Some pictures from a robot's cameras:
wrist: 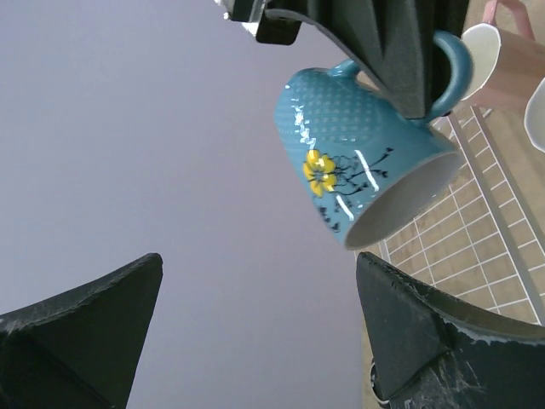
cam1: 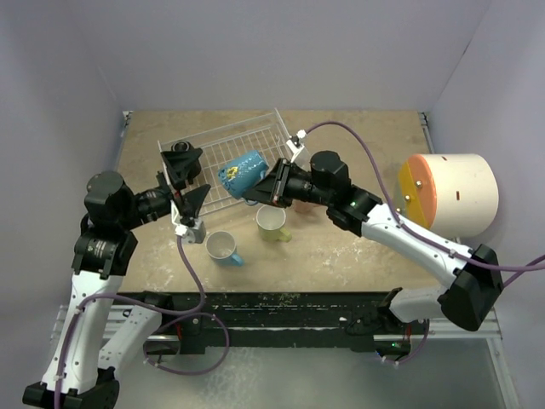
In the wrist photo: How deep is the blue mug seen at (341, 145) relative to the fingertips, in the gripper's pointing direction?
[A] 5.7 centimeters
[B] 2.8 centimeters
[A]
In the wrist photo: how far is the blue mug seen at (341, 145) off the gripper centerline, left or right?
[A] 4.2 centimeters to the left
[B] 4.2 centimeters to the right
[B]
